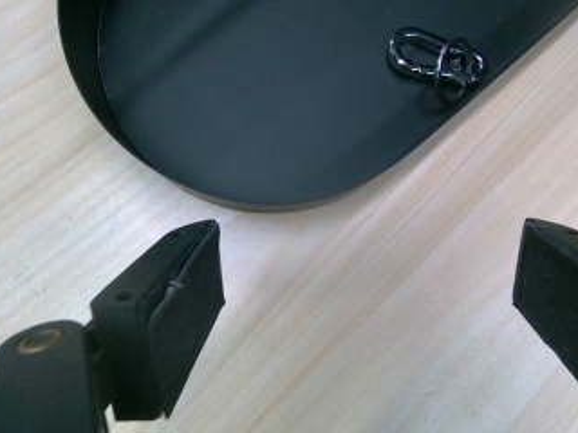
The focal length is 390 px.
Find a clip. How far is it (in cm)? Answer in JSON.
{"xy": [459, 69], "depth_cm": 18.8}
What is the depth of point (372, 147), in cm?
18.3
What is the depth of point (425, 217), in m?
0.183
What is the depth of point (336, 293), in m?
0.173
